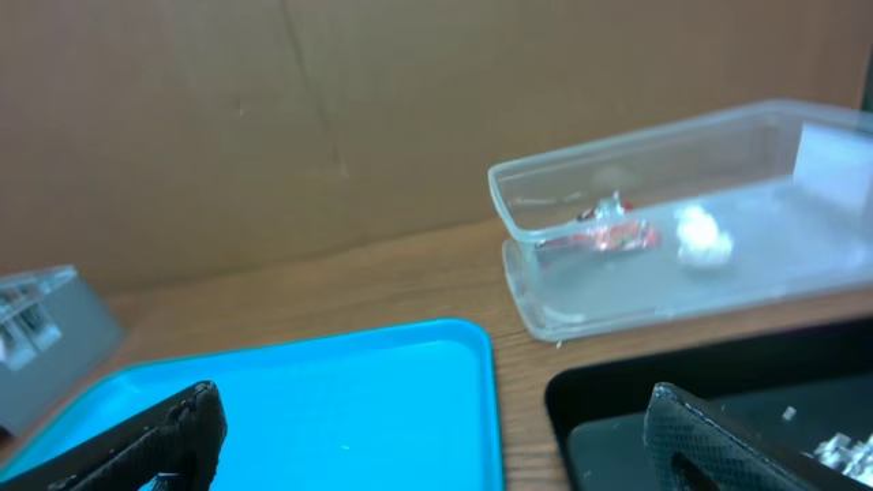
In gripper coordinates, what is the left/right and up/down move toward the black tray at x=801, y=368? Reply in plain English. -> The sideways and vertical offset from the gripper's axis to the black tray at x=801, y=368 is 231 millimetres right and 115 millimetres down.
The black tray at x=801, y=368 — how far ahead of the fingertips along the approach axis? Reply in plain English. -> The black tray at x=801, y=368 lies ahead of the gripper tips, along the gripper axis, by 148 millimetres.
